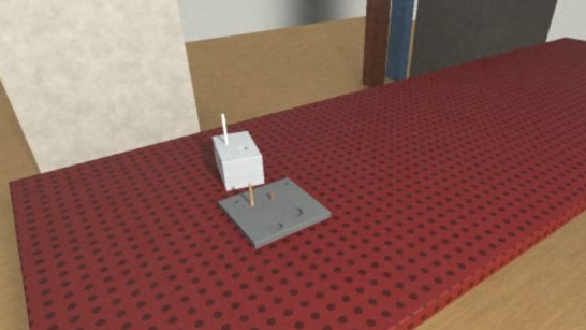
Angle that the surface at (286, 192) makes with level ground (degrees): 0°
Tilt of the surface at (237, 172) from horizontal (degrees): 90°
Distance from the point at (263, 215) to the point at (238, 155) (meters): 0.126 metres
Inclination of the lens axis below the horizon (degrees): 29°
